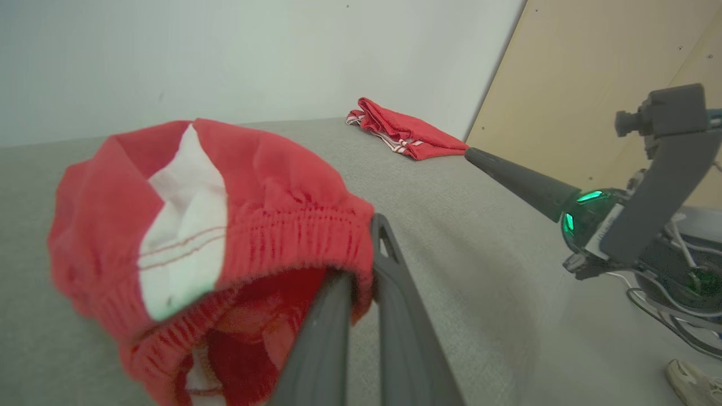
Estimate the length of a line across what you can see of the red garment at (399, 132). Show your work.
Real size ≈ 22.6 cm
Edge pixels: (350, 113), (456, 155)
Apparent size = sqrt((456 - 350)^2 + (155 - 113)^2) = 114 px
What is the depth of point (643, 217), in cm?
14.3
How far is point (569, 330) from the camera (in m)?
0.251
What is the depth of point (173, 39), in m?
0.433
